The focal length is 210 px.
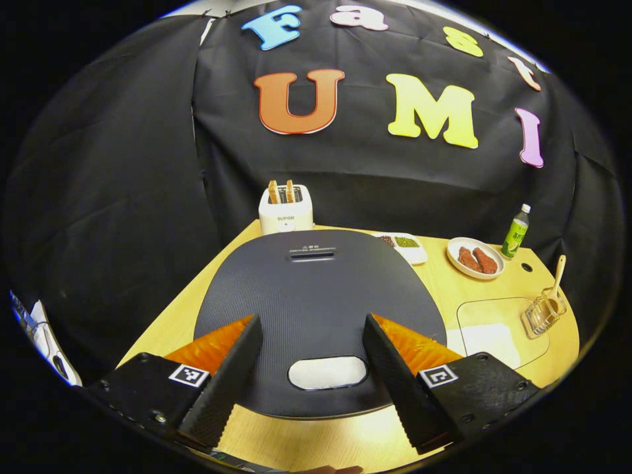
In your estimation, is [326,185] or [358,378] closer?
[358,378]

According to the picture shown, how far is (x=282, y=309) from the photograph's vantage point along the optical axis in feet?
0.52

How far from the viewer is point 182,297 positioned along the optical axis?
381 millimetres

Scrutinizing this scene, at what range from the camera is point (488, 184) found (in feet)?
1.81

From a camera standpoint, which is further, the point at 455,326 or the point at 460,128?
the point at 460,128

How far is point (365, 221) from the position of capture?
731 mm

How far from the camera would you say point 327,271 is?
197 millimetres

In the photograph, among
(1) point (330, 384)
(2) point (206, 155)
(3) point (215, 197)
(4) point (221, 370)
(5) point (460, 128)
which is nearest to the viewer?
(4) point (221, 370)

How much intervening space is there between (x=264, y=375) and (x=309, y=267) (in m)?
0.12

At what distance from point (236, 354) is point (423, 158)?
0.74 metres

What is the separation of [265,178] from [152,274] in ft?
1.98

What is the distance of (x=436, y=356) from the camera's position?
0.08 metres

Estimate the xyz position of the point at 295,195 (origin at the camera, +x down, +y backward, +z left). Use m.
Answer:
(-0.121, -0.520, 0.053)

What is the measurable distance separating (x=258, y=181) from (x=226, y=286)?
61.6 cm

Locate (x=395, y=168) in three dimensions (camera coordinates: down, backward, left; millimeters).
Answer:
(-260, -623, -261)

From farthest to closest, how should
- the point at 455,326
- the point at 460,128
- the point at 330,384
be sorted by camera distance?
1. the point at 460,128
2. the point at 455,326
3. the point at 330,384

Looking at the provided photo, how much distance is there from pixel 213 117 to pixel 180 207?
40.1 cm

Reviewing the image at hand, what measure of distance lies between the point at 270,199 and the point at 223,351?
1.379 feet

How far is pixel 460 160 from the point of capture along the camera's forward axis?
0.55 m

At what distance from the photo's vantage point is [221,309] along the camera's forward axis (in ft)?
0.51

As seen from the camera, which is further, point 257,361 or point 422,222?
point 422,222

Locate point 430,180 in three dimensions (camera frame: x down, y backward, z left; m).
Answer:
(-0.221, -0.611, -0.386)

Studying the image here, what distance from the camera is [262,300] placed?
16.6cm
